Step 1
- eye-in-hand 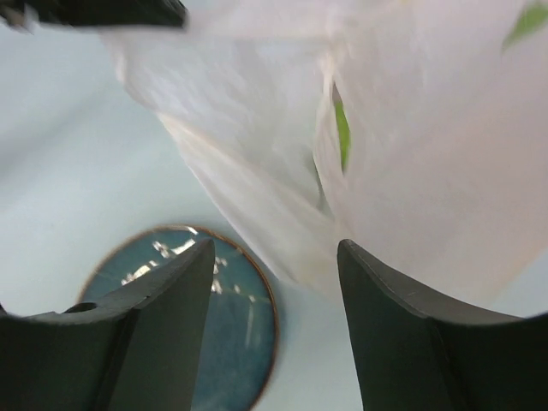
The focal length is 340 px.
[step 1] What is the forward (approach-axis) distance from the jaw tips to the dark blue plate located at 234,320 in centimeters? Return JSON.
{"result_cm": 4.5}
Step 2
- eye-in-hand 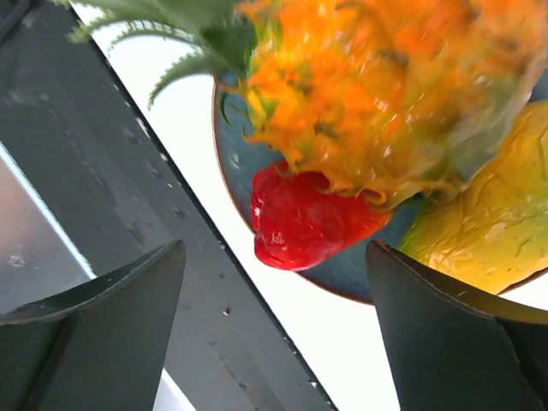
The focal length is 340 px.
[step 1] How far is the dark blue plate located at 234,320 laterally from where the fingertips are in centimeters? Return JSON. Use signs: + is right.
{"right_cm": -3.8}
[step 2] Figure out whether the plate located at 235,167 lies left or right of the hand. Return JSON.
{"result": "left"}
